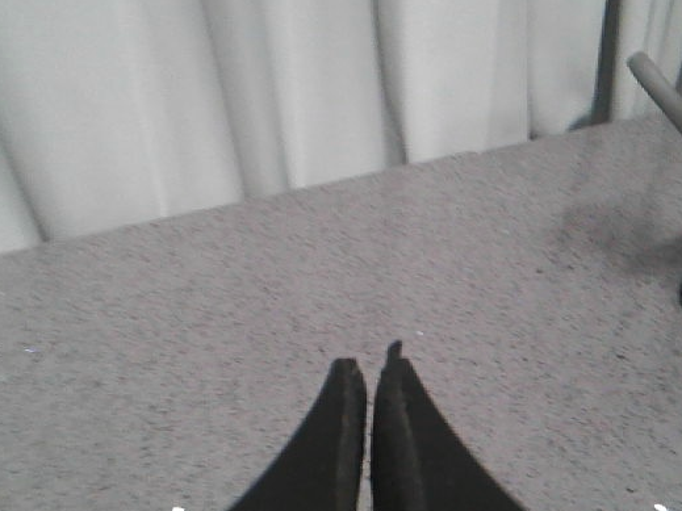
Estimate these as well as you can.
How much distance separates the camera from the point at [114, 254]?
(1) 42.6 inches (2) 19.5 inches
2
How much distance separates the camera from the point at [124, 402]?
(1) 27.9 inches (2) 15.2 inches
2
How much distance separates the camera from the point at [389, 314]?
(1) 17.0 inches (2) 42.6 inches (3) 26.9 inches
1
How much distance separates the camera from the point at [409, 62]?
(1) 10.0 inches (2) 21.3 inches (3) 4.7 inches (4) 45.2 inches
2
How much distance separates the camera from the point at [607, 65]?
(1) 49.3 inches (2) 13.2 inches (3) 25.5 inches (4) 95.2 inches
3
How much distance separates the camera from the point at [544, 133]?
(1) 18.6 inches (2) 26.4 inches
2
